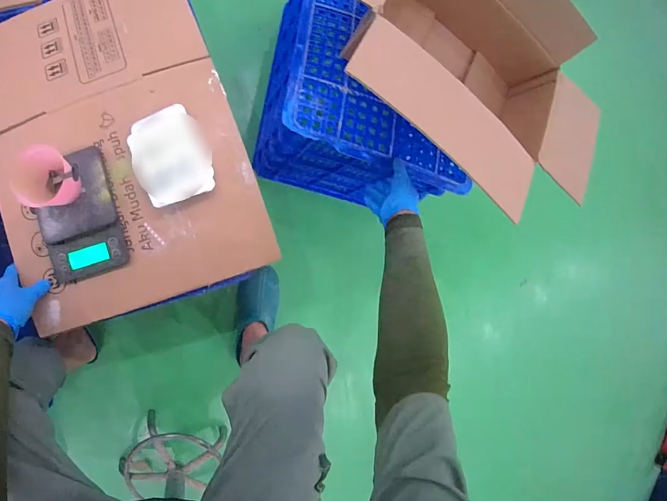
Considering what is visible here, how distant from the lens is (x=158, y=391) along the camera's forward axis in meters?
0.884

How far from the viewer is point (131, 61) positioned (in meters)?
0.512

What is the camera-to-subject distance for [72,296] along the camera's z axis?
0.490m

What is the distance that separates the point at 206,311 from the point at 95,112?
1.850 ft

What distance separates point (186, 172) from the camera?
1.732 ft

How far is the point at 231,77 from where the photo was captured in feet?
3.537

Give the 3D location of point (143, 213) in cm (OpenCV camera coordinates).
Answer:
(-28.6, -5.7, 52.9)

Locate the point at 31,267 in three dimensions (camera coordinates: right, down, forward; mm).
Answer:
(-463, 27, 458)

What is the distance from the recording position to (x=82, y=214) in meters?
0.466

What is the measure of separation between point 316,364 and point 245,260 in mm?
210

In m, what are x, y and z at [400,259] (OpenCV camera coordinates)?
(0.091, 0.012, 0.509)

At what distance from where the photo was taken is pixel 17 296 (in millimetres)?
404

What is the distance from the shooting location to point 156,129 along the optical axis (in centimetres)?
52.2

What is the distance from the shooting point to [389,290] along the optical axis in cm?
49.0
